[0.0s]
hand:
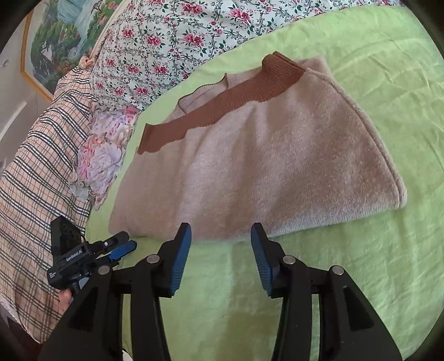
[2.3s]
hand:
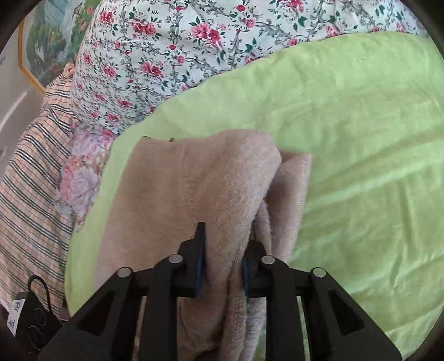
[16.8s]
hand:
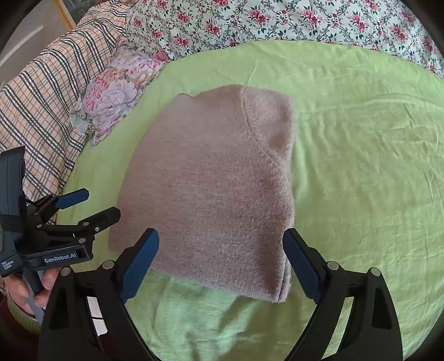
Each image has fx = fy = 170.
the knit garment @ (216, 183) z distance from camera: 16.8 centimeters
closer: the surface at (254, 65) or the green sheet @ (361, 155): the green sheet @ (361, 155)
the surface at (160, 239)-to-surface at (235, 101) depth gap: 6.1 centimeters
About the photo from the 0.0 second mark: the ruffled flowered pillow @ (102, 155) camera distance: 56.1 centimeters
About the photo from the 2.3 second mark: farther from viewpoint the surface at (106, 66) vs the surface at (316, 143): the surface at (106, 66)
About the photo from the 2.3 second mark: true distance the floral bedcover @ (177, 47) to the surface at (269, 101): 20.6 centimeters
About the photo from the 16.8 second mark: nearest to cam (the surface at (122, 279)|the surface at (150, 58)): the surface at (122, 279)
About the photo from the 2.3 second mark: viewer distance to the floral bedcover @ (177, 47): 22.8 centimeters
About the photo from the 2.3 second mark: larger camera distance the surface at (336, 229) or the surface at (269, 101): the surface at (269, 101)
